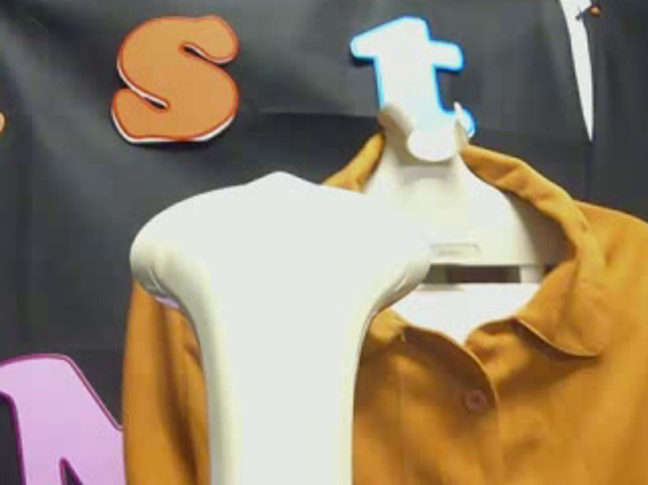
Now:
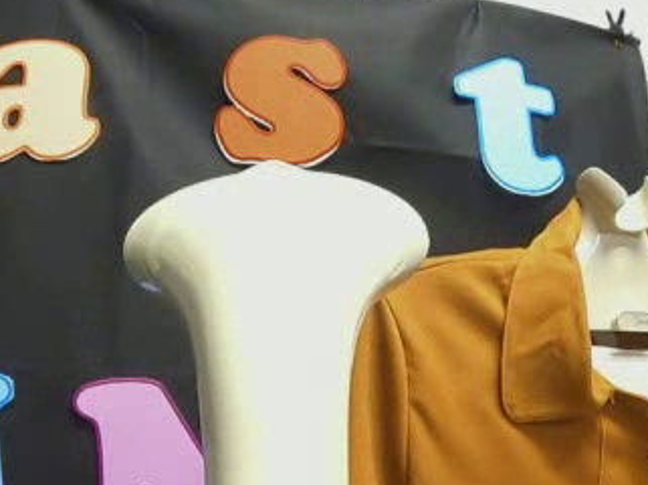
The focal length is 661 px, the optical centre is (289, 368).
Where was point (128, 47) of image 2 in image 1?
[29, 43]
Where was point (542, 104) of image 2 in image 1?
[448, 59]
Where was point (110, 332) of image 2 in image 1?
[20, 312]
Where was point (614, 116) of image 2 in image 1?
[532, 66]
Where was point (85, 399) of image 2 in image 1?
[1, 377]
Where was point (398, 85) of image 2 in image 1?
[291, 53]
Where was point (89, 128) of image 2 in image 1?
out of view
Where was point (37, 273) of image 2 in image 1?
out of view
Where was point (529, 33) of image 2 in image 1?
out of view
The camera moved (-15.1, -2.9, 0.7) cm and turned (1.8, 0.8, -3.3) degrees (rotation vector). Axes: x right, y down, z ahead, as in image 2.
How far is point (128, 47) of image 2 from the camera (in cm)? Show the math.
In image 1: (29, 43)
Lens distortion: too large to triangulate
Estimated depth ≈ 92.3 cm
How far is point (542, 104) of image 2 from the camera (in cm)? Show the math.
In image 1: (448, 59)
Lens distortion: too large to triangulate
Estimated depth ≈ 107.6 cm
